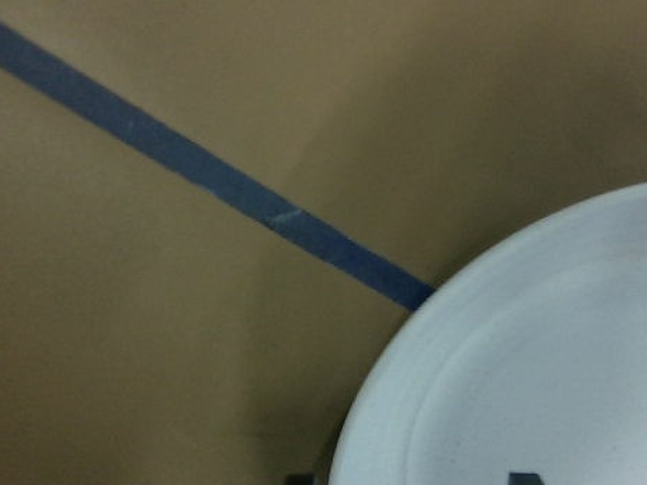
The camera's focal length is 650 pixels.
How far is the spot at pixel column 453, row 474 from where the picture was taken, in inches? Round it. 8
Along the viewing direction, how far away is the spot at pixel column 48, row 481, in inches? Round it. 8
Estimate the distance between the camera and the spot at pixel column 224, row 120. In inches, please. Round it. 7
